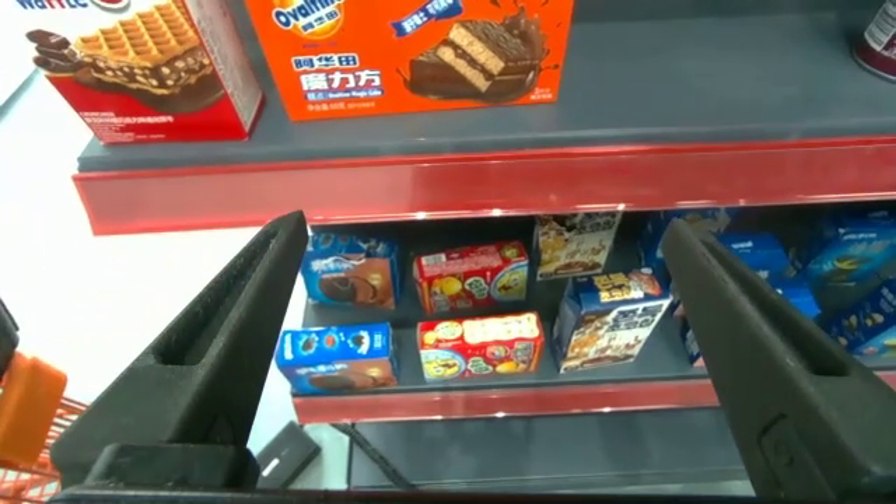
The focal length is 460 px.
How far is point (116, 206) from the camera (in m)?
0.279
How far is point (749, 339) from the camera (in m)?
0.091
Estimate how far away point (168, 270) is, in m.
1.348
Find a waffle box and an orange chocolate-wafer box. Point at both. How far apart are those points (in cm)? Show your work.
Waffle box: at (147, 70), depth ~ 24.5 cm
Orange chocolate-wafer box: at (409, 56), depth ~ 26.5 cm
Offset across the image ~ 14.1 cm
Depth offset = 26.5 - 24.5 = 2.0 cm
Distance = sqrt(offset across the image**2 + depth offset**2) = sqrt(14.1**2 + 2.0**2) = 14.2 cm
